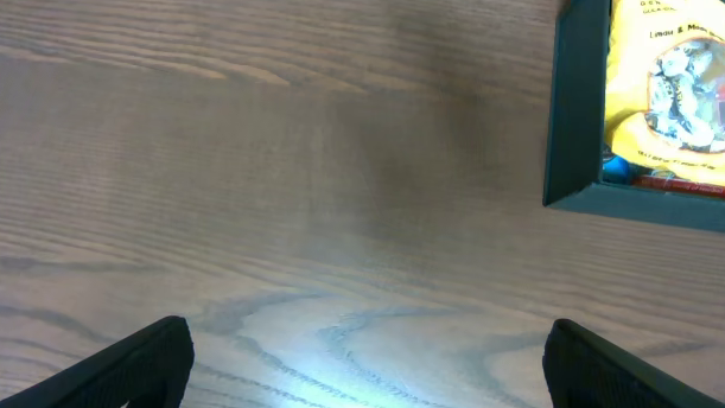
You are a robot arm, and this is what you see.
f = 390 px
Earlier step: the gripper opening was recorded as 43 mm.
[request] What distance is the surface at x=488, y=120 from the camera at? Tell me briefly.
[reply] About 13.3 inches.
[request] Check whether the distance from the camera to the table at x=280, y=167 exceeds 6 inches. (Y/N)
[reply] Y
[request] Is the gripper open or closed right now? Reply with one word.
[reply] Open
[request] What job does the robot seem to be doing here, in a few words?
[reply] Possibly packing or unpacking a box
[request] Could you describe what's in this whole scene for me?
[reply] The view looks down on a wood-grain surface that is mostly bare, with two dark gripper fingers reaching in from the bottom corners. At the upper right is a dark box holding a yellow bag with a clear window, along with some blue and red items partly hidden beneath it.
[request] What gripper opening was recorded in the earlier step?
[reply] The recorded gripper opening was 43 mm.
